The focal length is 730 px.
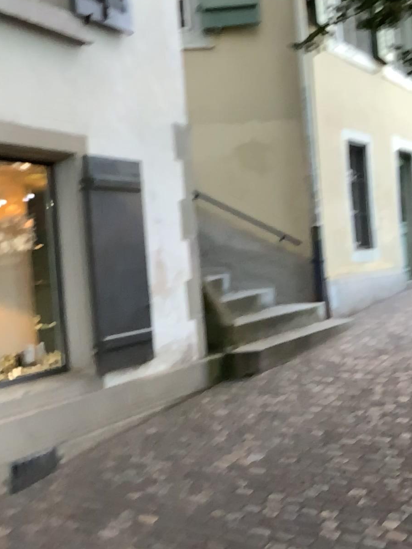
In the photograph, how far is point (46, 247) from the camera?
478 centimetres

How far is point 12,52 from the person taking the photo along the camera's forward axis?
426 centimetres

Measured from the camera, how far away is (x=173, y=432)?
490 centimetres

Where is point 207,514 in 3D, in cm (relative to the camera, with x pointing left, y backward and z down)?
(0, -359, 116)

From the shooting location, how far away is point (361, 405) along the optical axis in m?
5.04

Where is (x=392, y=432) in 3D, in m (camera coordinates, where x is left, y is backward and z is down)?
(-1.11, -4.50, 0.95)

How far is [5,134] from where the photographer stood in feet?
13.8

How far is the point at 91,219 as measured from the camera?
4.84 meters

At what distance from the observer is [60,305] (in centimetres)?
474

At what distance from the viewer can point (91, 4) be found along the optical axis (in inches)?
190

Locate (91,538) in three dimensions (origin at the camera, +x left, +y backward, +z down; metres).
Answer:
(0.53, -3.38, 1.21)

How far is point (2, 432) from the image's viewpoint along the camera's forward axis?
3988 mm
